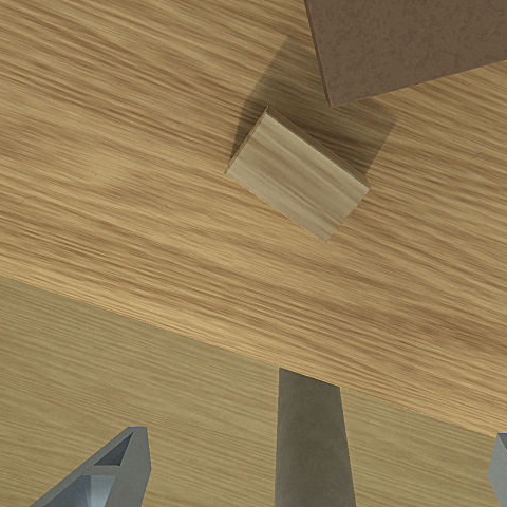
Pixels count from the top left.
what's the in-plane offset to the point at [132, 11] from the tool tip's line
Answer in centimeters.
That's 9.9 cm to the left and 9.9 cm up.
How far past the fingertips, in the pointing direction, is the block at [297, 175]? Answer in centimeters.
About 21.4 cm, forward only.
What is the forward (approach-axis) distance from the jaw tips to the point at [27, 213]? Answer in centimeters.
24.8 cm more.
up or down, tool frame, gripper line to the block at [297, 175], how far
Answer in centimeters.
Shift 0.8 cm up to line up.
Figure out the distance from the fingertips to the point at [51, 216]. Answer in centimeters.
About 30.3 cm from the point at [51, 216].
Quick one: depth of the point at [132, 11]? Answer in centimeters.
Around 30.5 cm.
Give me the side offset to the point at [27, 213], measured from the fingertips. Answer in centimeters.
Roughly 18.8 cm to the left for the point at [27, 213].
